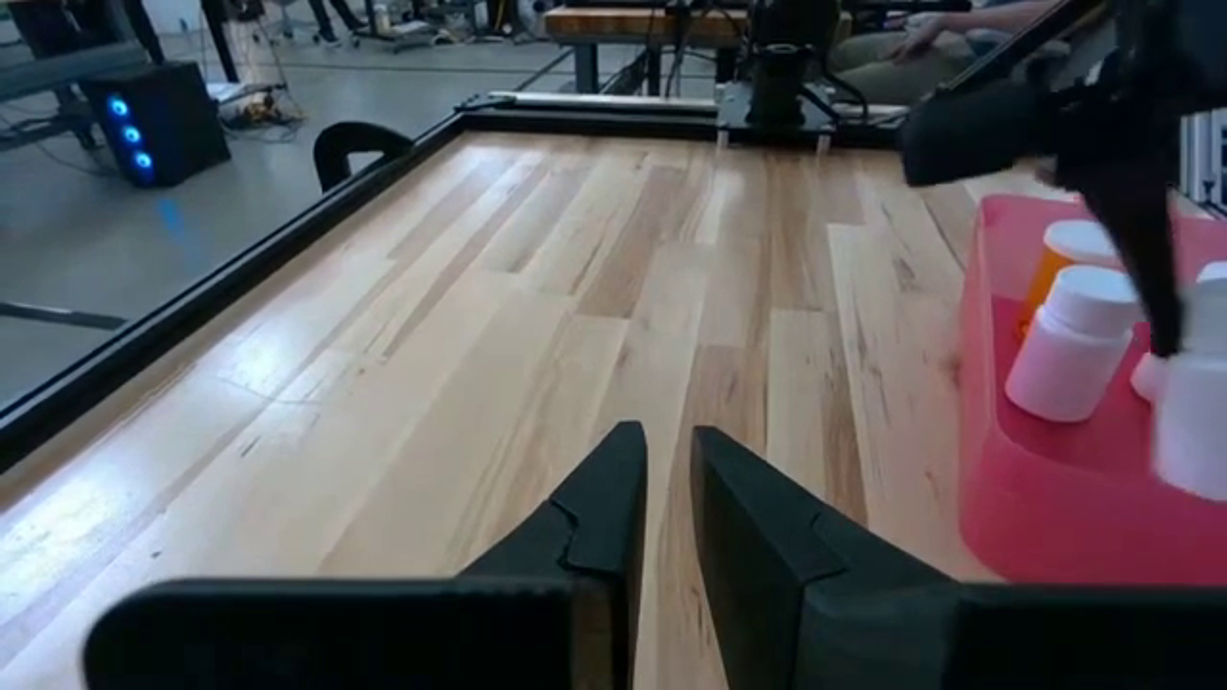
What's the span of the white bottle at (1080, 334) along its longest direction? Tell me briefly.
3.0 inches end to end.
depth of the white bottle at (1080, 334)
Tell me briefly.
Maybe 11.3 inches.
